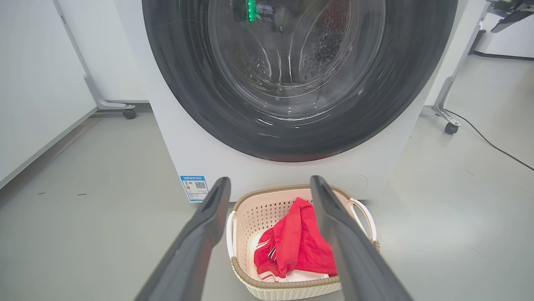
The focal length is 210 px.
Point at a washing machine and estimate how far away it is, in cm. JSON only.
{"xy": [284, 80], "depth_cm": 42.7}
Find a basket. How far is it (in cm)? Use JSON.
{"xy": [262, 207], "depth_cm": 50.0}
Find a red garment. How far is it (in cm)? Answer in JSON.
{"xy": [293, 248], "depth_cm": 41.0}
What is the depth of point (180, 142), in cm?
47.3
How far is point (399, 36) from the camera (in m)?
0.321
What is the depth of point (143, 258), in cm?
49.0
